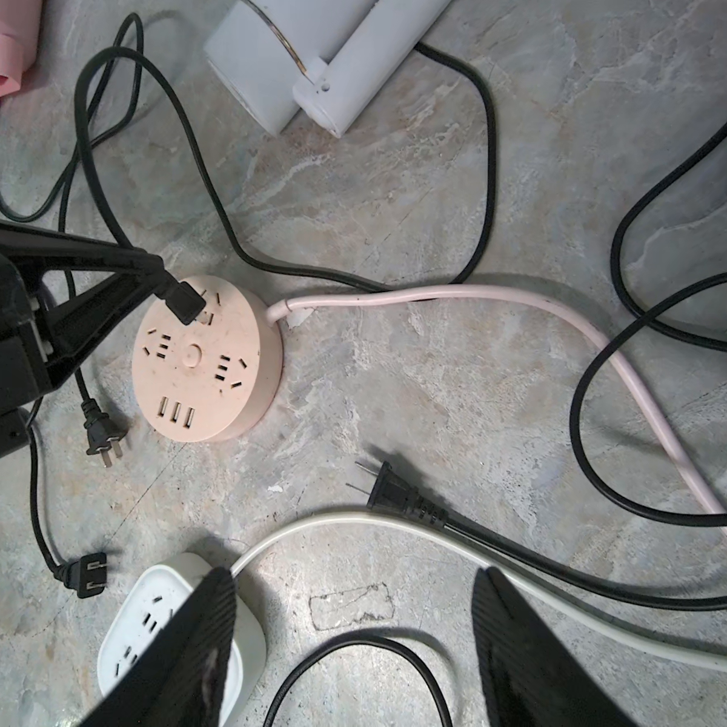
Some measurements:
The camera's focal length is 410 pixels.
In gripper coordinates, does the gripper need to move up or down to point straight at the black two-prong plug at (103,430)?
Down.
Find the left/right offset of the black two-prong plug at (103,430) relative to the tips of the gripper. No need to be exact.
Left 0.19 meters.
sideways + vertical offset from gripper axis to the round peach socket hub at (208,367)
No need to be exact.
Left 0.09 meters, down 0.04 meters.
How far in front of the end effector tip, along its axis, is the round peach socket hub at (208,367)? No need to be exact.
Roughly 0.18 meters.
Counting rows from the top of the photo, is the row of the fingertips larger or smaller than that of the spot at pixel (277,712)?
Smaller.
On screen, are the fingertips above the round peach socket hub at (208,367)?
No.
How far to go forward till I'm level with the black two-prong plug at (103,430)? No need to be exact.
Roughly 0.20 meters.
